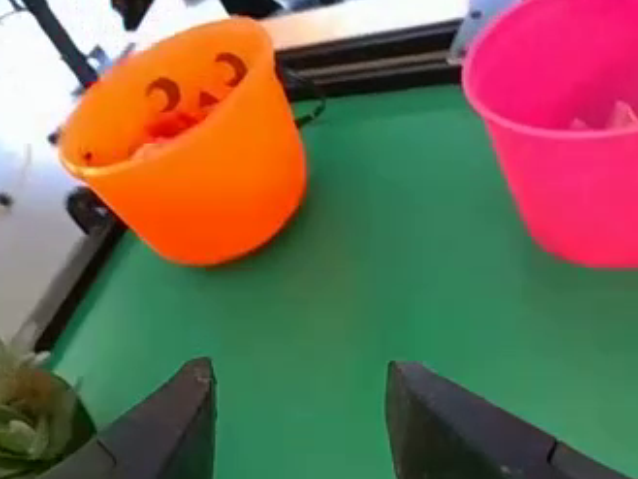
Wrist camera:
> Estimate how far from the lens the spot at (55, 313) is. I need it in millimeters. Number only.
521
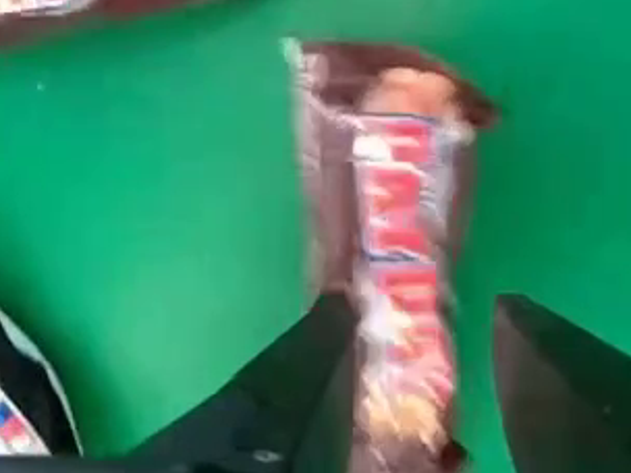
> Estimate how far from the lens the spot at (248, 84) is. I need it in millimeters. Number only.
144
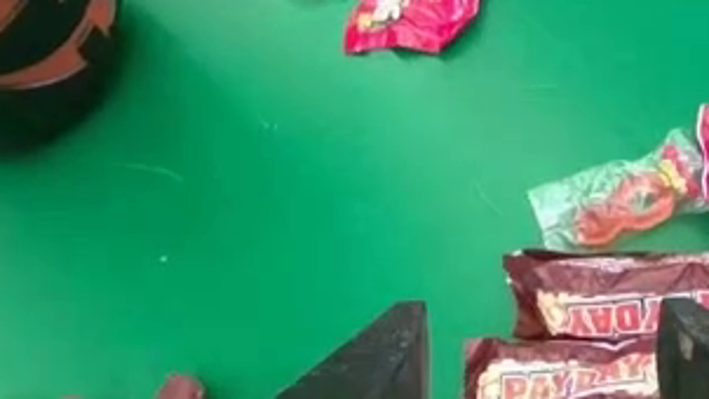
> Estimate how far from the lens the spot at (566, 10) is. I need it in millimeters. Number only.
369
